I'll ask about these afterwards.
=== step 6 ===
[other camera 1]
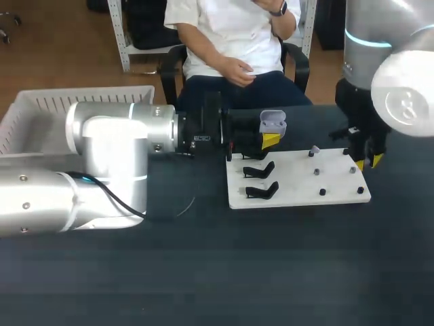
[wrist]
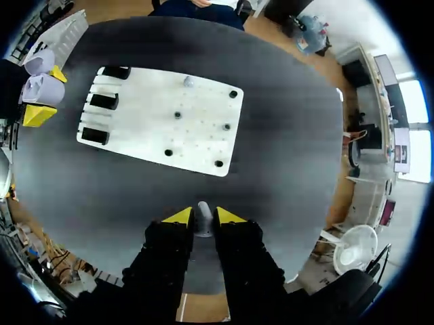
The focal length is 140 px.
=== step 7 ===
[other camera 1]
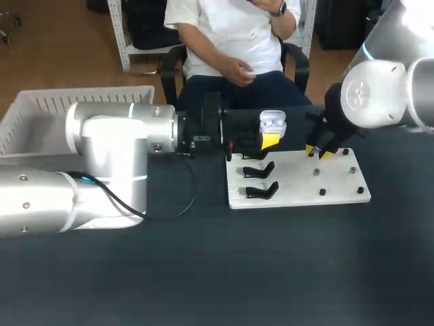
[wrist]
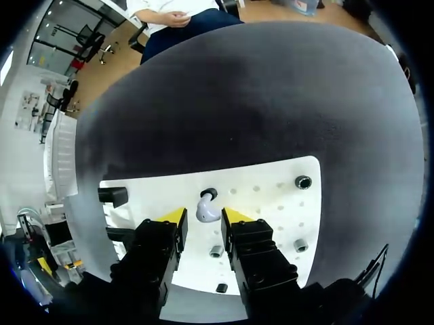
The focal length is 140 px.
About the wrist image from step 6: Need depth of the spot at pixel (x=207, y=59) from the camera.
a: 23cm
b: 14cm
a

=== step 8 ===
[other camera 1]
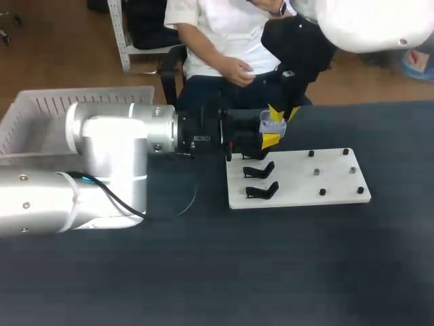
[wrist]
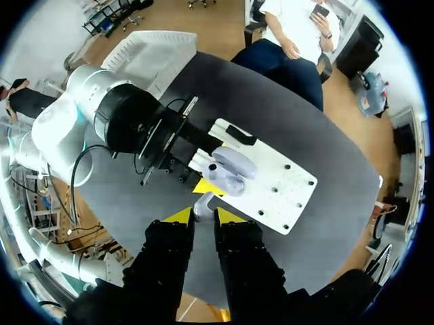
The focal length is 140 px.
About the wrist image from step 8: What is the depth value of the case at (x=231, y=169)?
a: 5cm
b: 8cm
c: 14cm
c

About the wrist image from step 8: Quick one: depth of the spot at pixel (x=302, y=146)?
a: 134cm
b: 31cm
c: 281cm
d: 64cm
b

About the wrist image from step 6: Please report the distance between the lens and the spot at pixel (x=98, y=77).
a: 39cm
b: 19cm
b

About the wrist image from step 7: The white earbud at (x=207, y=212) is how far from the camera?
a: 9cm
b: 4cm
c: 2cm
a

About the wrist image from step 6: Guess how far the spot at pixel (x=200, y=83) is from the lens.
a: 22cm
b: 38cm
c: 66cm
a

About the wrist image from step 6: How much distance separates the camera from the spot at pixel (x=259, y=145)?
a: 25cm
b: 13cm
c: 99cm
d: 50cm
a

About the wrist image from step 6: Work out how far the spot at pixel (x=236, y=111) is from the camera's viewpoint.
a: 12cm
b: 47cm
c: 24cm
c

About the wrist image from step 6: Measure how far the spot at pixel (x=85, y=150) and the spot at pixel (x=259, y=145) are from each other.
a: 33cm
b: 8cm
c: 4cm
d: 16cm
a

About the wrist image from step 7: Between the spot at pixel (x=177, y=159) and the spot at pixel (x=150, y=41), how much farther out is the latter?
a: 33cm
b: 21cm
a

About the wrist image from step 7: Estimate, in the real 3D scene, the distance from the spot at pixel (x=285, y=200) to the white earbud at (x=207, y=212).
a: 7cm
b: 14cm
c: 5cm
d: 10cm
a

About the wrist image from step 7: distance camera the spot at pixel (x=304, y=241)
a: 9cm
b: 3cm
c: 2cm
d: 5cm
a

